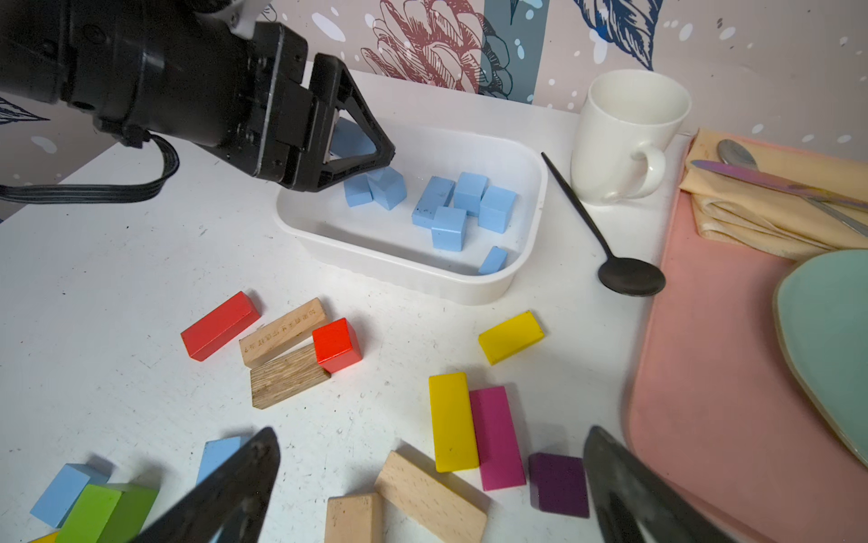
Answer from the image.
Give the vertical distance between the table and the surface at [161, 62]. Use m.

0.209 m

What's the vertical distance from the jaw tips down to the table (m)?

0.152 m

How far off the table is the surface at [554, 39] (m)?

0.064 m

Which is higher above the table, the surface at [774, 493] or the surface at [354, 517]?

the surface at [354, 517]

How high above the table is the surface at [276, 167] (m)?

0.164 m

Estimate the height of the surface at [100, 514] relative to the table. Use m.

0.030 m

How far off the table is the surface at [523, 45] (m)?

0.053 m

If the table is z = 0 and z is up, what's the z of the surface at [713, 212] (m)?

0.016 m

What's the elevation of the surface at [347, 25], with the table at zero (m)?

0.053 m

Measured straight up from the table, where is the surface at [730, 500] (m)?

0.000 m

